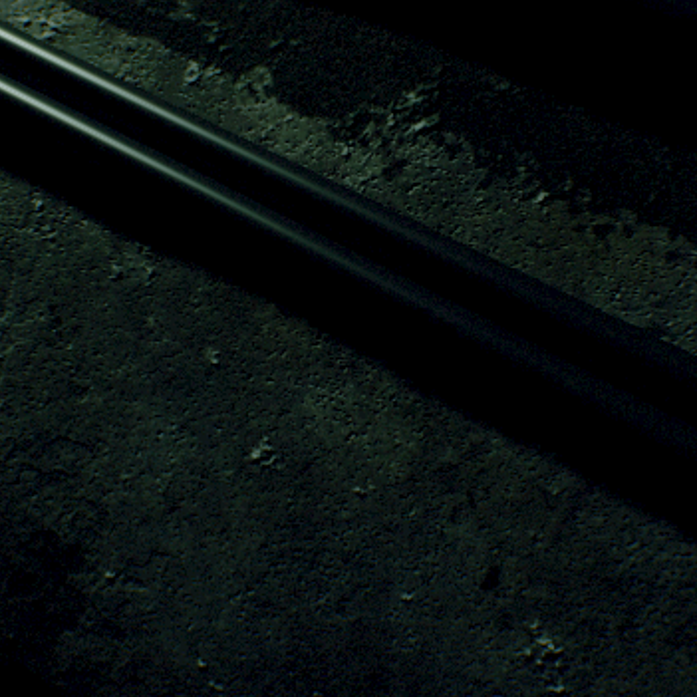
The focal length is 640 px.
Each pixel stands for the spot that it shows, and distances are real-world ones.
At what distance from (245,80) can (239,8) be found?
14 cm

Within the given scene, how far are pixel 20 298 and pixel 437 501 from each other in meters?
0.93

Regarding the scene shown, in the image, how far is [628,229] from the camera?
1005 mm

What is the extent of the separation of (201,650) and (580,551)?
2.43ft

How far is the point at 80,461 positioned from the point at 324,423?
54 centimetres

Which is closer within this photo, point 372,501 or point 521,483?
point 521,483

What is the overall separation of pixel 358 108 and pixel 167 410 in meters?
0.69

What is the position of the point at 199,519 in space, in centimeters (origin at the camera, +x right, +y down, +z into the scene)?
(-29, 32, 129)

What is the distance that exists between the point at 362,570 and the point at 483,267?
0.59m

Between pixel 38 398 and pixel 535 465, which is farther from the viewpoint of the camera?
pixel 38 398

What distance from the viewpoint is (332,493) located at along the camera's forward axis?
1.21 meters

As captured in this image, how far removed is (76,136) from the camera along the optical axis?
115cm

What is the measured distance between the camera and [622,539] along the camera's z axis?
105 centimetres

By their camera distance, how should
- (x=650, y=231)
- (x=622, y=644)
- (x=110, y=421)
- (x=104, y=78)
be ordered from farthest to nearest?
(x=110, y=421), (x=104, y=78), (x=622, y=644), (x=650, y=231)

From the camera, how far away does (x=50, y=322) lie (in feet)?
4.36

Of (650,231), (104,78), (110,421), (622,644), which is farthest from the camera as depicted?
(110,421)

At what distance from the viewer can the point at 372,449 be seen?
1178 mm

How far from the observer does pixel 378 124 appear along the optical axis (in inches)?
43.2

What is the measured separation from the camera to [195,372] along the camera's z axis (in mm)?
1259

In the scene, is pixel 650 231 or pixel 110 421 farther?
pixel 110 421

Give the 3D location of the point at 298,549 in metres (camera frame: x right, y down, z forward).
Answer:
(-0.09, 0.36, 1.24)

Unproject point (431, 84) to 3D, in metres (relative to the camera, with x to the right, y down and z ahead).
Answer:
(0.15, -0.46, 1.06)

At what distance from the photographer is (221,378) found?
4.09ft
